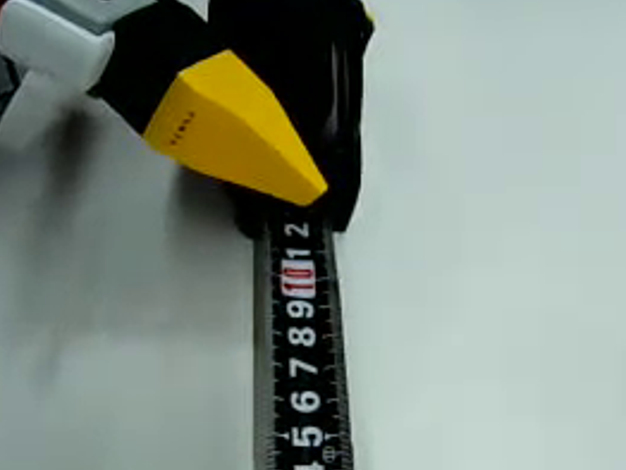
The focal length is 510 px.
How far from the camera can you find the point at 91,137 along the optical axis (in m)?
0.212

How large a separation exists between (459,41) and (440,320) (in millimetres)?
161

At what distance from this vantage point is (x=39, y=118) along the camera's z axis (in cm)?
22.6

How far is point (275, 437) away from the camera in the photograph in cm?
11.6

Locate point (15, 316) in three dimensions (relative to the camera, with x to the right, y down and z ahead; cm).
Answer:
(-10.8, 2.5, 16.0)

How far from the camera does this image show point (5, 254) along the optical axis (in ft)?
0.582

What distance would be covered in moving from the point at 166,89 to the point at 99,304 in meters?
0.079

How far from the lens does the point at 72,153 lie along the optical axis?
0.678 ft

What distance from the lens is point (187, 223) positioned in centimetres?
17.9

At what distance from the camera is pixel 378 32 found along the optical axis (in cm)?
25.0

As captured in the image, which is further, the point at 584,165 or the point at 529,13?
the point at 529,13

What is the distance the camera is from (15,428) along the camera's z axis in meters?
0.136

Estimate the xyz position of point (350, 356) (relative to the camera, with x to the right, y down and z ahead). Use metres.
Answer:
(0.011, 0.036, 0.148)

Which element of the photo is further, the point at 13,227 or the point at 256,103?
the point at 13,227

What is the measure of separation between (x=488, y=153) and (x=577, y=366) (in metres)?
0.092

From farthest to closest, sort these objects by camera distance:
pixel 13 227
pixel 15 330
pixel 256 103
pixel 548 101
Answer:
pixel 548 101 > pixel 13 227 > pixel 15 330 > pixel 256 103

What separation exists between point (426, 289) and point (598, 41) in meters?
0.214

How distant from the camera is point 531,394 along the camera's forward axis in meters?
0.138

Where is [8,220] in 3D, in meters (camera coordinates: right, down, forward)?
(-0.128, -0.012, 0.188)

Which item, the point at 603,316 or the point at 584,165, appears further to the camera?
the point at 584,165

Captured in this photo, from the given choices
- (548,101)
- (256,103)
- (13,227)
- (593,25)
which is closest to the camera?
(256,103)

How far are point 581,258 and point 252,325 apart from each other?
0.119m

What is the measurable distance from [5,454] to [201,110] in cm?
12.2
